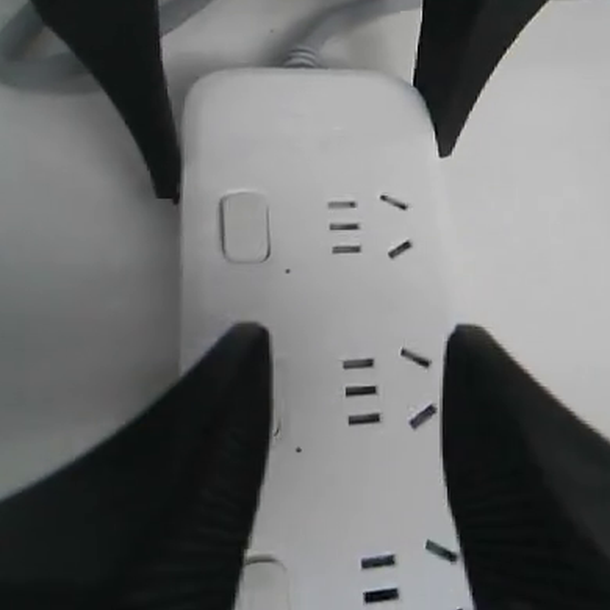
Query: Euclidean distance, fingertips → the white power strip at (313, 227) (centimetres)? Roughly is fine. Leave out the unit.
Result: 8
